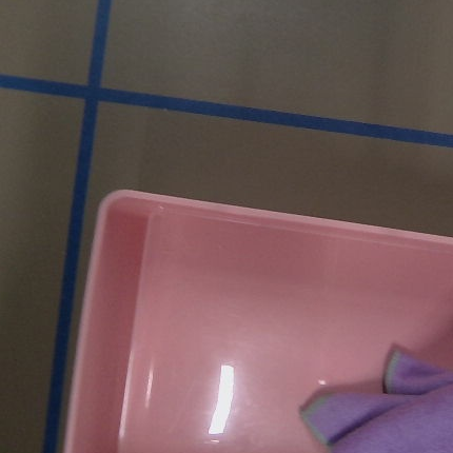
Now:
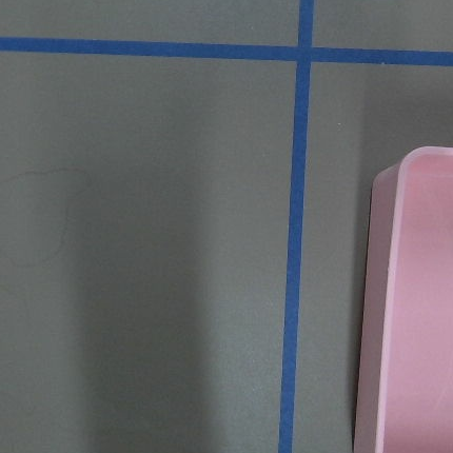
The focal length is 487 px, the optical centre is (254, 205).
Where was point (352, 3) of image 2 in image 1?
[141, 52]
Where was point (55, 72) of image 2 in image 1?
out of view
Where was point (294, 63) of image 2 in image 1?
[83, 101]
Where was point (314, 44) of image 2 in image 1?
[102, 85]
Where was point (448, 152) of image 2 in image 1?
[143, 196]
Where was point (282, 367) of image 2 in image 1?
[46, 388]
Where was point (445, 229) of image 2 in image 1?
[209, 267]
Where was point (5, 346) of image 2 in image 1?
out of view
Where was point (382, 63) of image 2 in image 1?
[165, 109]
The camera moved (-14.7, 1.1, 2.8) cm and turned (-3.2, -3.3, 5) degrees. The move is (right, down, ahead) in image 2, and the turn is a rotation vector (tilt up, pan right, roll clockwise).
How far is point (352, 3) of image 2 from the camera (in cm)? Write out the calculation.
In image 1: (141, 52)
Lens distortion: small
With the camera's turn undone = (141, 52) rotated by (3.2, 3.3, -5) degrees = (154, 33)
Disparity in x = 154 - 352 = -198 px
Pixels from centre = 154 - 254 = -100 px
Depth = (focal length * move right - pixels from centre * move ahead) / disparity = (487 * (-14.7) - (-100) * 2.8) / (-198) = (-7158.9 - (-280)) / (-198) = -6878.9 / (-198) = 34.7 cm
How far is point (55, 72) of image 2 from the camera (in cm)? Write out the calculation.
In image 1: out of view, so can't triangulate
Depth: about 35.5 cm
